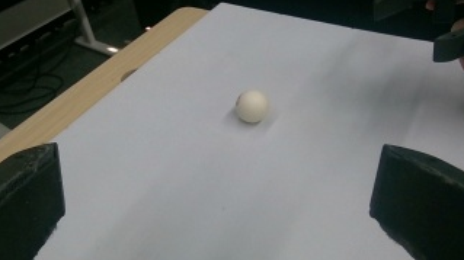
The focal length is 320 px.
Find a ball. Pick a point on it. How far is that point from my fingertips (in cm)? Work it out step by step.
Where the fingertips would meet: pixel (216, 154), depth: about 11.4 cm
Ball: pixel (252, 106), depth: about 37.2 cm
Forward = object depth - fingertip depth = 37.2 - 11.4 = 25.8 cm
Right of the fingertips: about 6.5 cm
Down from the fingertips: about -3.9 cm
Total distance = sqrt(forward^2 + right^2 + down^2) = sqrt(25.8^2 + 6.5^2 + (-3.9)^2) = 26.9 cm
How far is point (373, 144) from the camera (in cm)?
35.5
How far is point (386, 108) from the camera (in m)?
0.39
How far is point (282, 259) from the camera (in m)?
0.28
